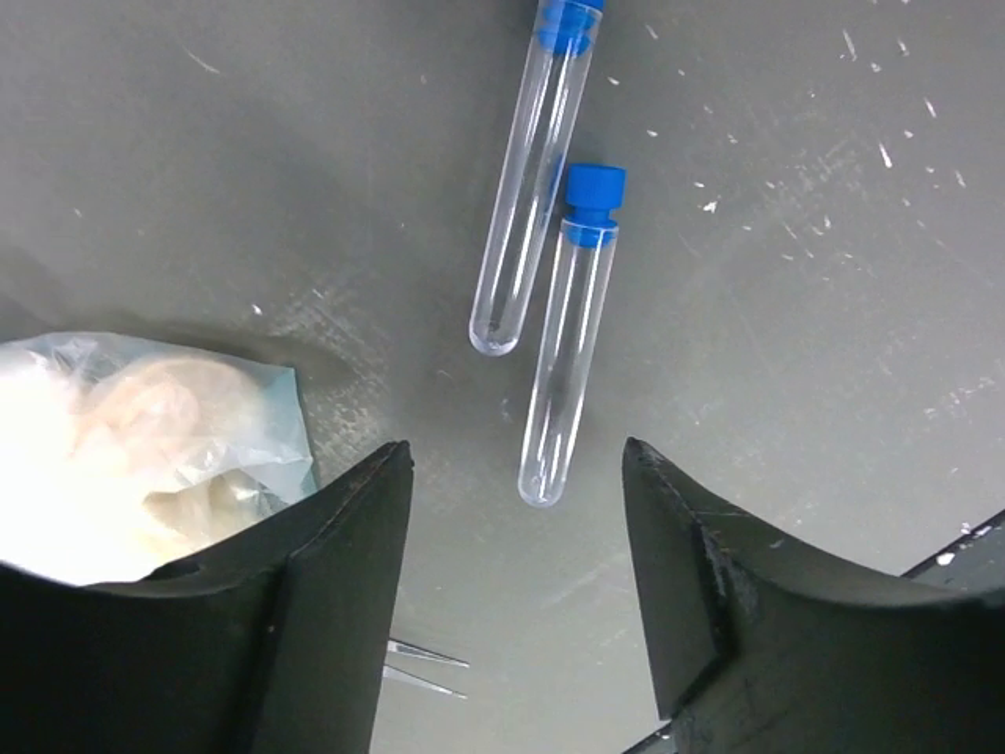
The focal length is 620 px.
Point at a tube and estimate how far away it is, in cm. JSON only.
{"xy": [559, 54], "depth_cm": 12.7}
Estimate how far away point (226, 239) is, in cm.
14.3
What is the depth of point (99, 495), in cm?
13.9
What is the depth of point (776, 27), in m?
0.129
